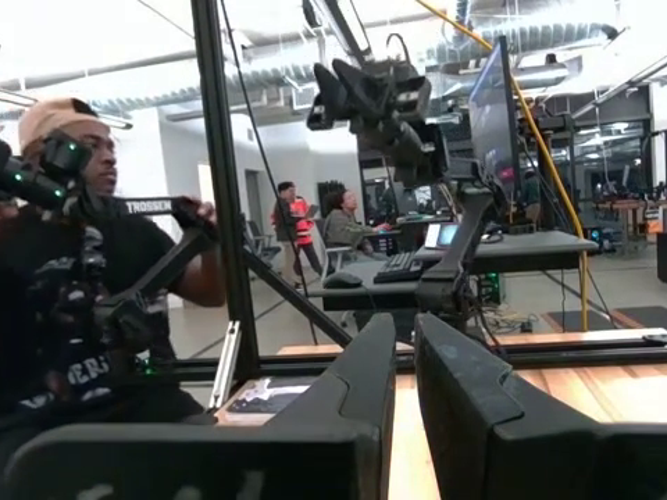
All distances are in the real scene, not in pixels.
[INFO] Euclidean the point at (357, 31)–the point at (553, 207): 92.1 in
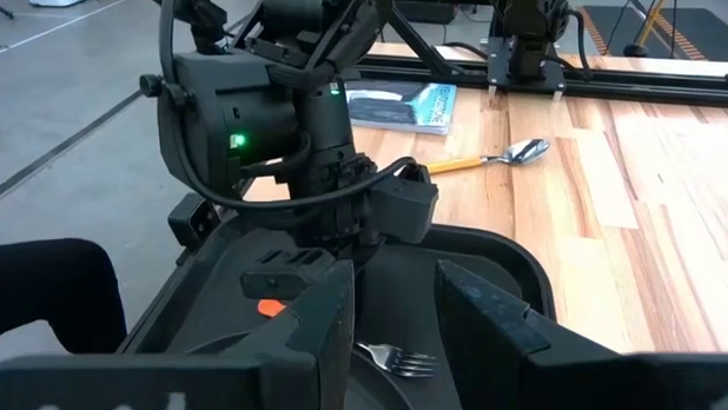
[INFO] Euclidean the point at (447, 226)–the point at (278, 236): 7.5 in
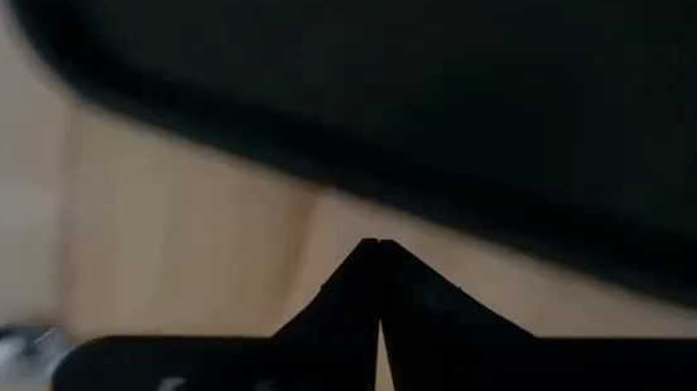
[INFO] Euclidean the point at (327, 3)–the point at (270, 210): 3.5 in
